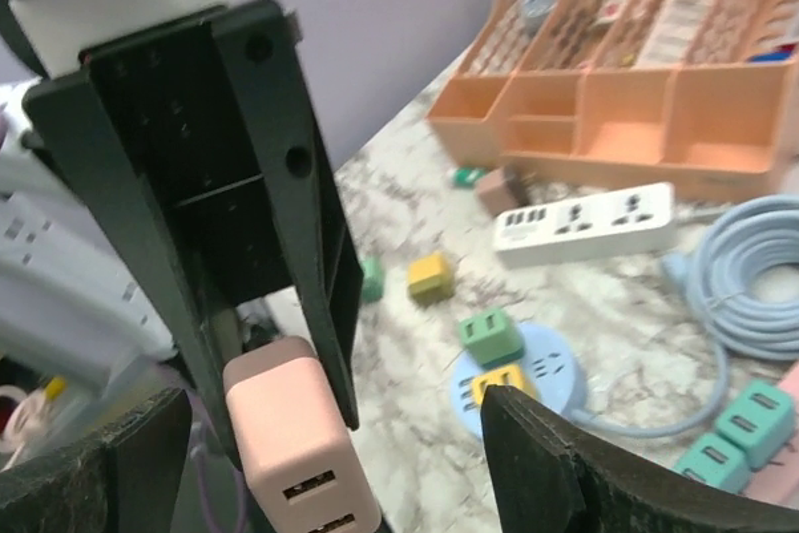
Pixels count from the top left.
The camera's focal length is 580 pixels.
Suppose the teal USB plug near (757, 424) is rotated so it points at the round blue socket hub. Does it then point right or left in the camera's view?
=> Left
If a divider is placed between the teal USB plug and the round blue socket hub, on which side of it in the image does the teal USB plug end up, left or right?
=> Right
